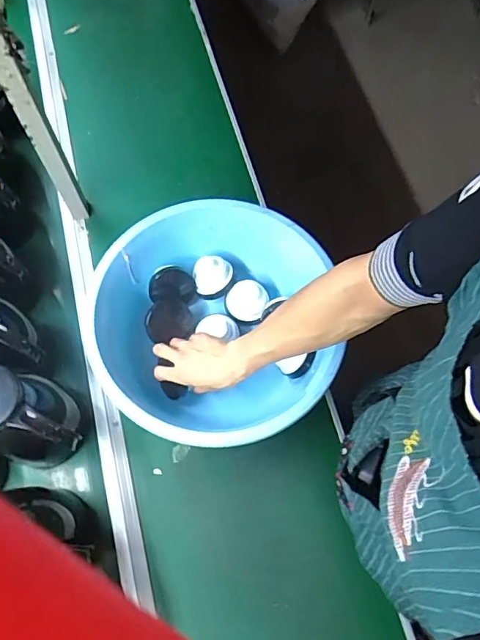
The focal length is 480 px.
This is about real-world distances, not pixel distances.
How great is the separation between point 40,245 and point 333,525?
2.322 feet

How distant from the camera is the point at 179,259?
2.677 feet

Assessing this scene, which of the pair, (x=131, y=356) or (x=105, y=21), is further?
(x=105, y=21)

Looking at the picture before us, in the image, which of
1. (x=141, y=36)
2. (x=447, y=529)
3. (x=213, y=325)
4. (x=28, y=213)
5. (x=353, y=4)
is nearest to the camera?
(x=447, y=529)

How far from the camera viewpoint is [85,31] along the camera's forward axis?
1.105m

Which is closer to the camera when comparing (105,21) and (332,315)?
(332,315)

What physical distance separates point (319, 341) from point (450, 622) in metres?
0.313

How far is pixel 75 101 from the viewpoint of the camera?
1.032 m

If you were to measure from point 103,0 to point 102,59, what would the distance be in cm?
19.7

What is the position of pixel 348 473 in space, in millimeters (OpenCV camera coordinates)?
(128, 183, 576)

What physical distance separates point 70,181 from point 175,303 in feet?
0.923

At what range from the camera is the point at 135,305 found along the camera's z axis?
781 mm

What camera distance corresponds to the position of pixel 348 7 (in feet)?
7.418

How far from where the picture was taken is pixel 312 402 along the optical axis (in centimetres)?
64.4

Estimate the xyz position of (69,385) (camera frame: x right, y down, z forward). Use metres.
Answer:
(-0.286, 0.110, 0.793)

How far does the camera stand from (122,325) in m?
0.755

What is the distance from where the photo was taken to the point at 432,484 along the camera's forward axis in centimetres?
35.4

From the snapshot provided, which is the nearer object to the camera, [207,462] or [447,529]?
[447,529]

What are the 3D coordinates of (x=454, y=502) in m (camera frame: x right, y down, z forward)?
(0.132, 0.113, 0.303)

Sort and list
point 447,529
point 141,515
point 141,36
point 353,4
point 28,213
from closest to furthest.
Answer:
point 447,529
point 141,515
point 28,213
point 141,36
point 353,4

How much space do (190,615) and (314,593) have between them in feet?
0.571

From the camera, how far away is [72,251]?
0.868 meters
